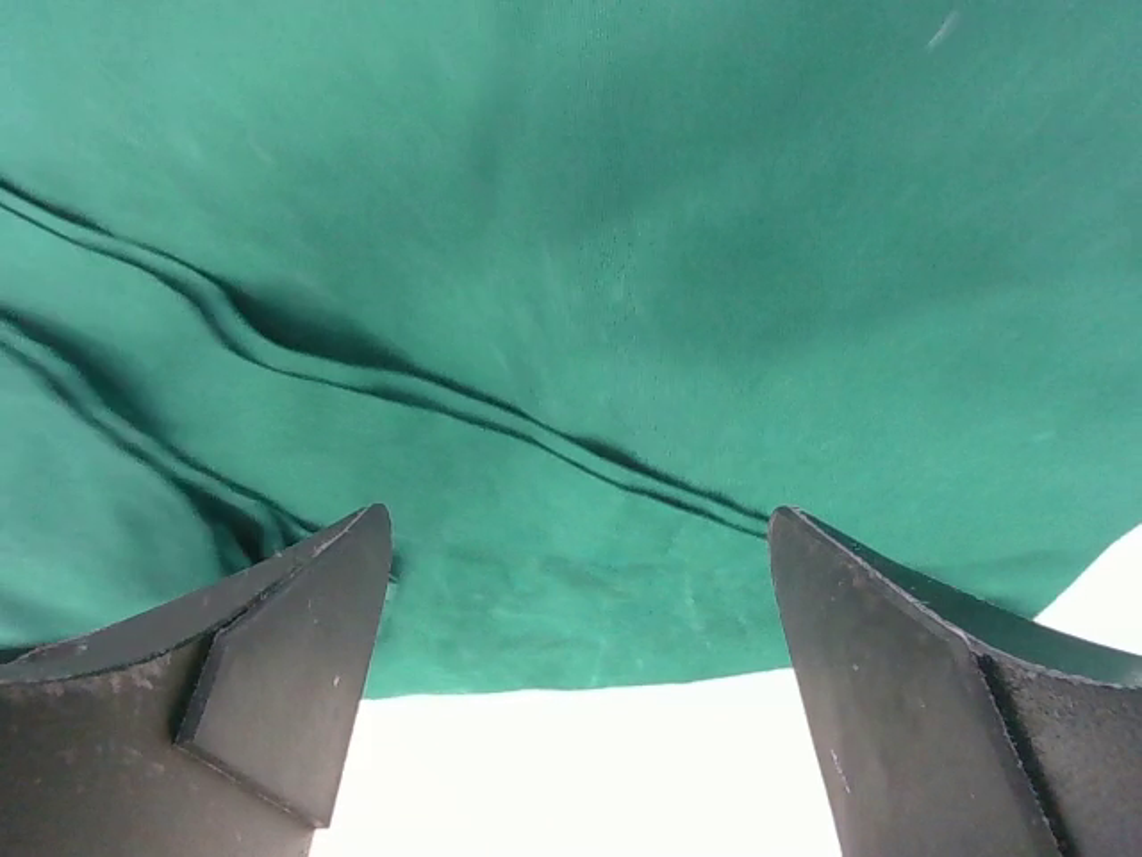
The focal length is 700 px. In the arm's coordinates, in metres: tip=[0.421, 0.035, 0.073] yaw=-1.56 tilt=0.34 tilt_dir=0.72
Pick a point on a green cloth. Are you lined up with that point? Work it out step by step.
Green cloth: at (580, 284)
Where the gripper would land: (629, 383)
Offset right in the image ≈ -0.014 m
Offset up in the image ≈ 0.028 m
Image right, in the arm's axes = (cos(yaw), sin(yaw)) = (cos(-1.56), sin(-1.56)) = (0.011, -1.000)
Image up, in the arm's axes = (-sin(yaw), cos(yaw)) = (1.000, 0.011)
Move = offset right * image right + offset up * image up = -0.014 * (0.011, -1.000) + 0.028 * (1.000, 0.011) = (0.028, 0.014) m
New position = tip + move = (0.421, 0.035) + (0.028, 0.014) = (0.449, 0.049) m
Distance to move = sqrt(0.028^2 + 0.014^2) = 0.031 m
Lined up (within 0.02 m)? 0.031 >= 0.02, so no
